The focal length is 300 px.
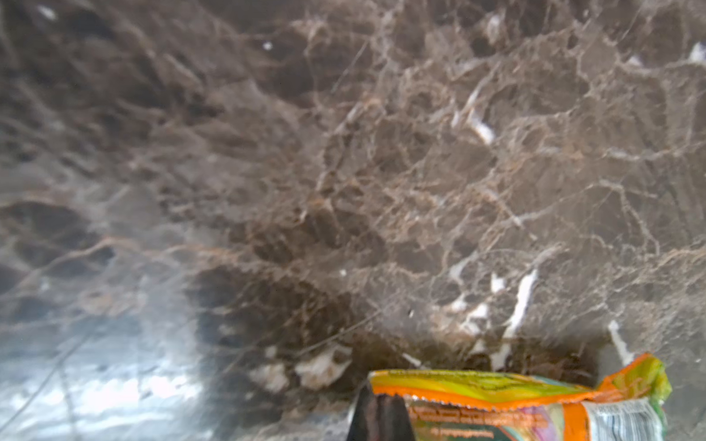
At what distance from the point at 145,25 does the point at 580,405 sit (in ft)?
0.536

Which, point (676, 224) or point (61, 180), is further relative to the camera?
point (676, 224)

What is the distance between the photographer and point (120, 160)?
70 millimetres

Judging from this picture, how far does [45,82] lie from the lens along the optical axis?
2.57 inches

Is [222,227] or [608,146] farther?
[608,146]

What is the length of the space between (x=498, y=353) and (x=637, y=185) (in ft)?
0.269

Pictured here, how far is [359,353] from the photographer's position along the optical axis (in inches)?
3.68

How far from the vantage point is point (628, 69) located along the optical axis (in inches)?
3.74

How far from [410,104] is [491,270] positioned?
5.9 cm

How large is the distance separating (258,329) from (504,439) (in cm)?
8.6

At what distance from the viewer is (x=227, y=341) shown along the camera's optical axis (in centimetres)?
8.4

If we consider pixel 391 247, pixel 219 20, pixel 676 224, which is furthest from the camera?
pixel 676 224

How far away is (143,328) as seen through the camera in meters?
0.078

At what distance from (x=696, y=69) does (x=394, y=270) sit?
0.442ft

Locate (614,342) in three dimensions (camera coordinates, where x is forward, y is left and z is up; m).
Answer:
(0.122, -0.117, -0.051)

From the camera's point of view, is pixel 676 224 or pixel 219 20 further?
pixel 676 224

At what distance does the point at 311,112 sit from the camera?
0.251 feet

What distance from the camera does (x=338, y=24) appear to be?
0.242 ft

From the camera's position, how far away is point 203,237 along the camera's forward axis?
77 mm

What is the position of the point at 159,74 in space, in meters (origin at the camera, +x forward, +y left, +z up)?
(0.069, 0.040, 0.029)

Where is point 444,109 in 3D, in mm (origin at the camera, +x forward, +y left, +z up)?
(84, -26, 29)

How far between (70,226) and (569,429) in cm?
15.6

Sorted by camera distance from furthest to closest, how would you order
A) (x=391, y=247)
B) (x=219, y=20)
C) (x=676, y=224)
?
(x=676, y=224) → (x=391, y=247) → (x=219, y=20)
